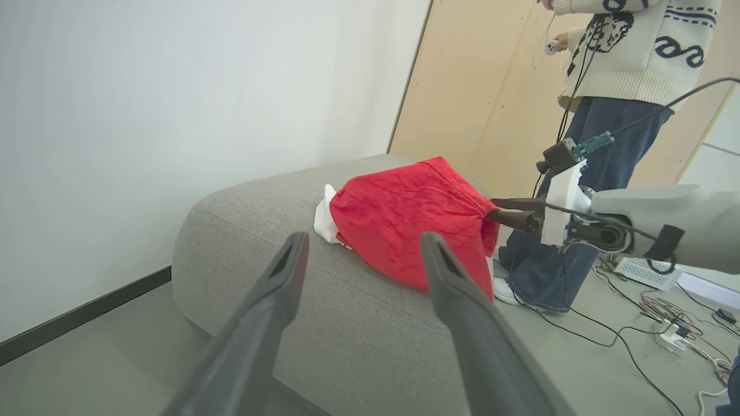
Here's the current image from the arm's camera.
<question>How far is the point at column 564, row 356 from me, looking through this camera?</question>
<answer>851 mm.</answer>
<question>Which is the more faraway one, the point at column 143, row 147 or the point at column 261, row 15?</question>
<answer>The point at column 261, row 15 is more distant.</answer>
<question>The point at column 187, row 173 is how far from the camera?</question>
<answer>Maybe 654 mm.</answer>
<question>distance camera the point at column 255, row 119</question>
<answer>About 784 mm from the camera.</answer>
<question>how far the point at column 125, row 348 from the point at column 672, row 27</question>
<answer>About 1440 mm apart.</answer>
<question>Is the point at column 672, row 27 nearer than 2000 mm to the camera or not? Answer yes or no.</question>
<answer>yes</answer>
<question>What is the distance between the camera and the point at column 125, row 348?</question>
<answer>About 575 mm.</answer>
